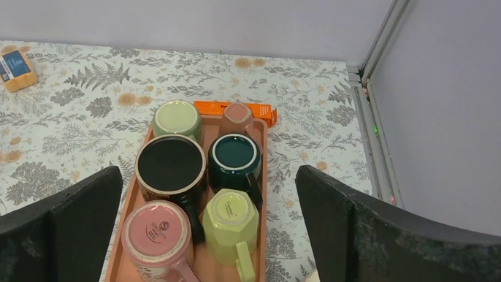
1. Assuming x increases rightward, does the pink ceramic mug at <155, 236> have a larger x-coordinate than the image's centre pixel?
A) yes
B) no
B
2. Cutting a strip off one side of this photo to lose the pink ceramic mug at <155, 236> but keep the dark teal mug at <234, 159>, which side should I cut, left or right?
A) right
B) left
B
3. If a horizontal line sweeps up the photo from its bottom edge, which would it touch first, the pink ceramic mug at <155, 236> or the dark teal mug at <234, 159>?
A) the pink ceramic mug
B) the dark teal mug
A
